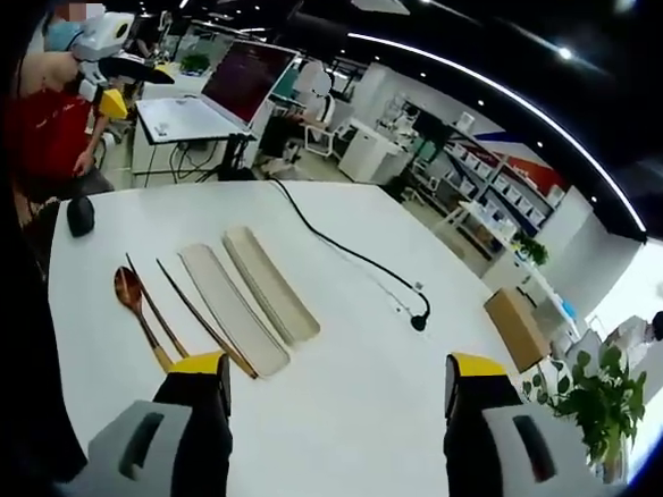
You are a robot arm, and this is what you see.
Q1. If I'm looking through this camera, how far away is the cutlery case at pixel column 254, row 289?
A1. Approx. 0.35m

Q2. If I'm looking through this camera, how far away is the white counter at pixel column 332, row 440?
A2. Approx. 0.23m

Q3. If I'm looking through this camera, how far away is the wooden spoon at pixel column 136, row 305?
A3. Approx. 0.23m

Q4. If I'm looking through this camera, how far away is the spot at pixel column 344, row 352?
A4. Approx. 0.34m

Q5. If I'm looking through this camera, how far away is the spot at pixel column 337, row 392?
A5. Approx. 0.29m

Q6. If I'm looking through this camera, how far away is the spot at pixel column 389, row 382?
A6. Approx. 0.33m

